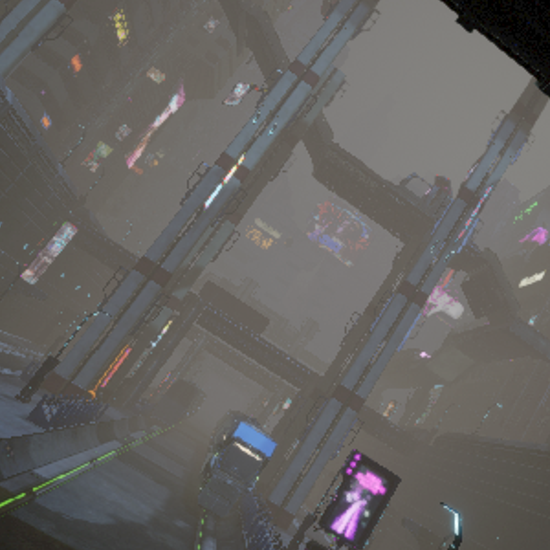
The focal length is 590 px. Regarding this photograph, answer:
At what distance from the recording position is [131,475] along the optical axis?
3416cm

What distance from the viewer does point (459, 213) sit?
43.5 metres

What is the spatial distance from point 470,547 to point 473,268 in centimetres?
3092

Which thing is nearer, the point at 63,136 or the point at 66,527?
the point at 66,527

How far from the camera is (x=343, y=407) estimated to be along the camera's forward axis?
1586 inches

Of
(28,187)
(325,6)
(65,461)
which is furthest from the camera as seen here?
(325,6)

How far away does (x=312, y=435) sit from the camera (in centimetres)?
3920

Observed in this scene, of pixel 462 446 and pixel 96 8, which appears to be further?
pixel 96 8

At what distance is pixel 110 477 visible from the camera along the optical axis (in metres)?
30.9

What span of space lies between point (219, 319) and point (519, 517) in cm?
3417

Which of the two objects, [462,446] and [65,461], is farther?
[462,446]

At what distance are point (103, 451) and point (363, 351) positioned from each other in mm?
17813

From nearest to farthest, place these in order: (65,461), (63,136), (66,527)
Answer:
1. (66,527)
2. (65,461)
3. (63,136)

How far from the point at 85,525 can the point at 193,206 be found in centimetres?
2443

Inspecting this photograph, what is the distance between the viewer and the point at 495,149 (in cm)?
4501

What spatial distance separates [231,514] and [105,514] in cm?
1340

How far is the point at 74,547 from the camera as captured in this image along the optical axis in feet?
61.6

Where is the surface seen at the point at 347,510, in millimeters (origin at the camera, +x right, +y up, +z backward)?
(2871, -9262, -22074)

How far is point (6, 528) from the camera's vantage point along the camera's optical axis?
17.5 m

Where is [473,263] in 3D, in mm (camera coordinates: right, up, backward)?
(20632, 1196, -58130)

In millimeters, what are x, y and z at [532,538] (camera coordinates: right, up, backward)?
(14960, -15372, -30761)

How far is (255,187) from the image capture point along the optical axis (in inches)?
2123

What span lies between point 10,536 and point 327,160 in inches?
1812
